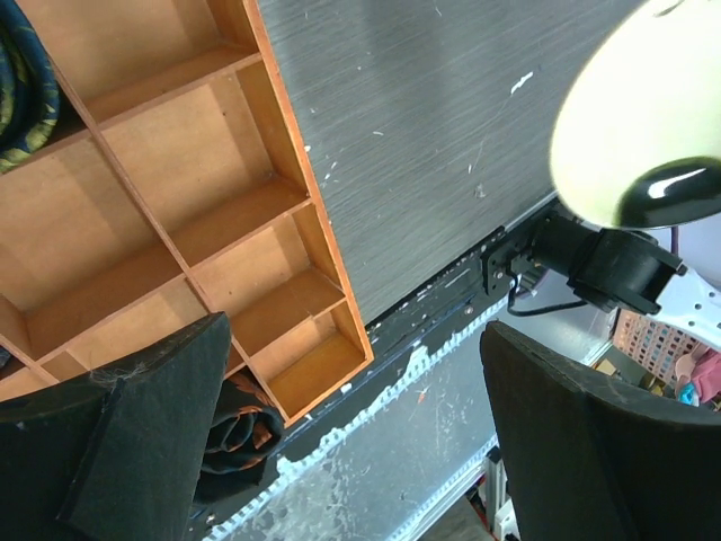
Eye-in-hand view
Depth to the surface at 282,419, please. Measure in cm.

31.5

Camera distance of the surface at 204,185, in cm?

26.6

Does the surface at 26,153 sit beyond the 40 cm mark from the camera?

No

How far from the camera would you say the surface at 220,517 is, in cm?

42.2

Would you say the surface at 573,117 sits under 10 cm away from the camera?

No

